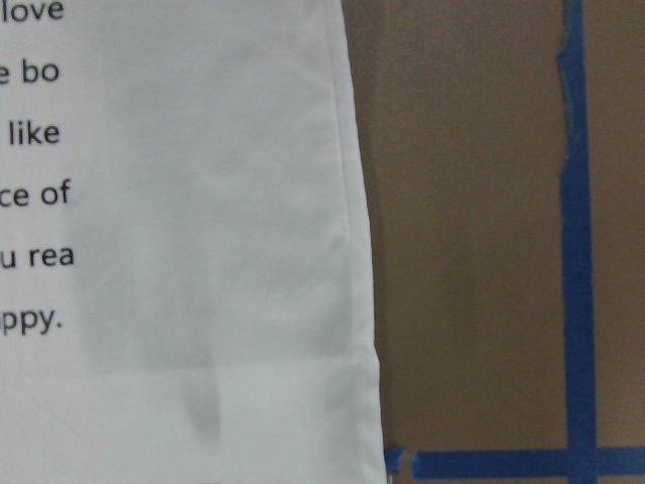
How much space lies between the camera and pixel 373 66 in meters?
0.154

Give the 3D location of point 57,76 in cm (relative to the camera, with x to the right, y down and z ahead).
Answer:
(-8.9, -5.5, 15.6)

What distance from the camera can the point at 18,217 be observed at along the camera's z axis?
15.6 cm

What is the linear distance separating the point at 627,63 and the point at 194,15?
0.467 ft

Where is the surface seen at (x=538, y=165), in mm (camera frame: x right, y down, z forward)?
(70, -24, 152)

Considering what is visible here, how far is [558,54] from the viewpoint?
0.151 metres

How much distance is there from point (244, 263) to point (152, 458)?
7.3 centimetres

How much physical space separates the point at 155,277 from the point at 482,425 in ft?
0.391

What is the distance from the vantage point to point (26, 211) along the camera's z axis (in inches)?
6.15

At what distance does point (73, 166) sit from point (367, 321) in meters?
0.111

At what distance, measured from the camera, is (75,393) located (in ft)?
0.516

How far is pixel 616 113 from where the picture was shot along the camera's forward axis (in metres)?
0.151

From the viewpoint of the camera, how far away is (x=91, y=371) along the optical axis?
0.157m

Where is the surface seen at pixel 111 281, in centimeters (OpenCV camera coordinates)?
(-7.1, 1.4, 15.6)

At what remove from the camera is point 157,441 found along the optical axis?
15.6 cm

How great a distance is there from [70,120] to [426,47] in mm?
121

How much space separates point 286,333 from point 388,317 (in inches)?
1.35

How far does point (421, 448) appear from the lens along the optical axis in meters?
0.156
